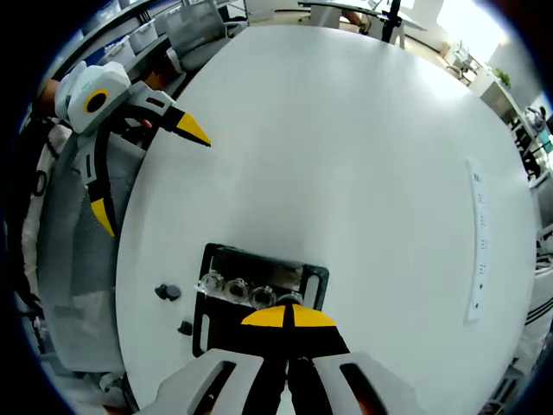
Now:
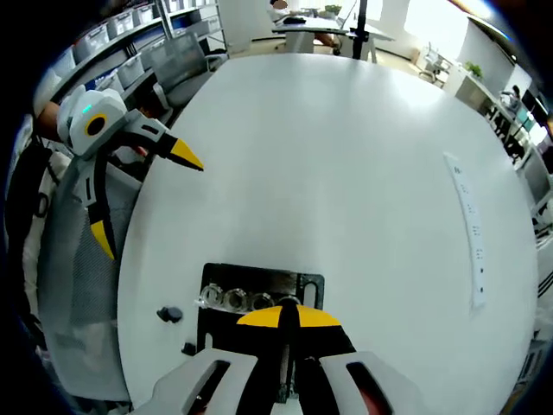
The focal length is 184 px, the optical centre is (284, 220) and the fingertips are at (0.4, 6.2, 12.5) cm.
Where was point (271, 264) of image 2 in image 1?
[275, 253]
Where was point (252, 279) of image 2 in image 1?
[254, 270]
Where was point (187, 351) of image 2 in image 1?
[184, 330]
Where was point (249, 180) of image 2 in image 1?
[259, 160]
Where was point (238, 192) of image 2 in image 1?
[246, 172]
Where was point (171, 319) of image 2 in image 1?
[169, 297]
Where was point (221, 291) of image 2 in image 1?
[222, 279]
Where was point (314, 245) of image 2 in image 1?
[321, 236]
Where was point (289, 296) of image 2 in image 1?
[292, 293]
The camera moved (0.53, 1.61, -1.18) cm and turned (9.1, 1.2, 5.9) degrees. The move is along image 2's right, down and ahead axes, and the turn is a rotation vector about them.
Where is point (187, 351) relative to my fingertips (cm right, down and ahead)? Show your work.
Same point in image 1: (184, 330)
Lens distortion: too large to triangulate
Depth by eye ≈ 15.4 cm
Right of the camera ≈ -11.6 cm
Down from the camera ≈ 15.5 cm
Offset = (right, down, depth) − fingertips = (-11.6, 15.5, 15.4) − (0.4, 6.2, 12.5) = (-12.0, 9.3, 2.9) cm
Between the fingers? no
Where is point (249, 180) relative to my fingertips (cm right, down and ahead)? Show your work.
Same point in image 1: (259, 160)
Lens distortion: too large to triangulate
Depth by eye ≈ 24.3 cm
Right of the camera ≈ -4.8 cm
Down from the camera ≈ -5.4 cm
Offset = (right, down, depth) − fingertips = (-4.8, -5.4, 24.3) − (0.4, 6.2, 12.5) = (-5.2, -11.6, 11.8) cm
Between the fingers? no
